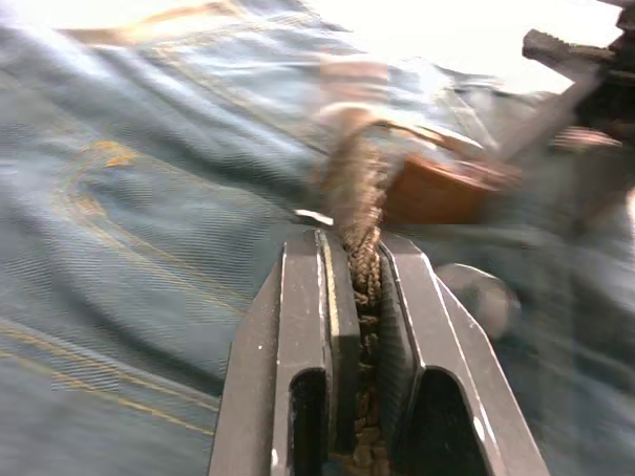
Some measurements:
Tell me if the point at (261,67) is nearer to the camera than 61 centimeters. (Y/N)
Y
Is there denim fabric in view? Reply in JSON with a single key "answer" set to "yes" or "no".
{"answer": "yes"}
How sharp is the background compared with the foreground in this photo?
The background is blurred, while the foreground at the bottom centre is fairly sharp.
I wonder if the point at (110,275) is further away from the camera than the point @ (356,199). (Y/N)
Y
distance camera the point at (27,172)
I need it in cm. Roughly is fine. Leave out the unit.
15
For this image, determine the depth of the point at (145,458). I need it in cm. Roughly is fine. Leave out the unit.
10
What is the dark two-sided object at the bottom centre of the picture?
Gripper jaws
